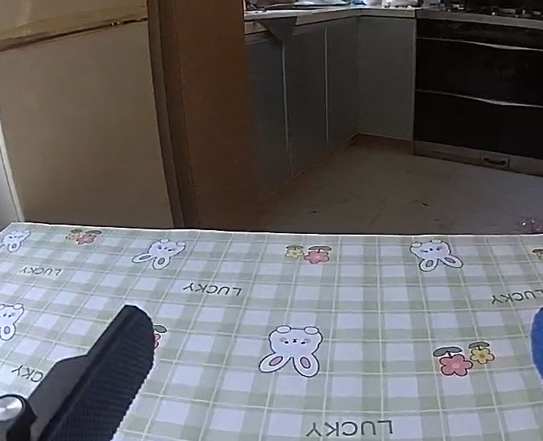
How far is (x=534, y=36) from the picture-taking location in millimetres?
1859

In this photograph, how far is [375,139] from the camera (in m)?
2.635

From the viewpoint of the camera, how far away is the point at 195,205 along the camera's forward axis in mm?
1470

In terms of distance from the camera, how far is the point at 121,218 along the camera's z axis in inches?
50.47

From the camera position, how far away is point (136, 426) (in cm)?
50.5

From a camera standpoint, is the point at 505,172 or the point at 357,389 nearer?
the point at 357,389

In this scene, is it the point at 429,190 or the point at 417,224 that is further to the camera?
the point at 429,190

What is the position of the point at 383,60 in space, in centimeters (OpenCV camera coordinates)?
(58.1, -84.5, 234.1)

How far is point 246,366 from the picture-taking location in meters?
0.586

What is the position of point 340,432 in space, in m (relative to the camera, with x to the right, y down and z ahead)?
(0.069, 0.234, 0.480)

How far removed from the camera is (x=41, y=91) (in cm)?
98.5

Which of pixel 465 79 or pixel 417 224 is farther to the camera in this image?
pixel 465 79

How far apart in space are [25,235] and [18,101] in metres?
0.298

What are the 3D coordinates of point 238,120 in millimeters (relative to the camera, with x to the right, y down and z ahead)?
(-111, -326, 1537)

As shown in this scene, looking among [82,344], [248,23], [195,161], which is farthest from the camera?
[248,23]

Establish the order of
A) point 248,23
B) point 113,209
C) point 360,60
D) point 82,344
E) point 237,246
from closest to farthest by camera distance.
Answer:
point 82,344
point 237,246
point 113,209
point 248,23
point 360,60

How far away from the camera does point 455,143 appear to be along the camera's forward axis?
7.725ft

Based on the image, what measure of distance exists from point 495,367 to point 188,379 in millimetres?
385

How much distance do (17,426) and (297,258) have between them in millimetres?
732

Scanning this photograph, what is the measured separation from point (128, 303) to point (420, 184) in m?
1.764

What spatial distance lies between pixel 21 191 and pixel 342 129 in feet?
5.900

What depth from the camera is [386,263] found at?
76.5cm

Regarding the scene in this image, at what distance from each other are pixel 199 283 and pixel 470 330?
0.421m
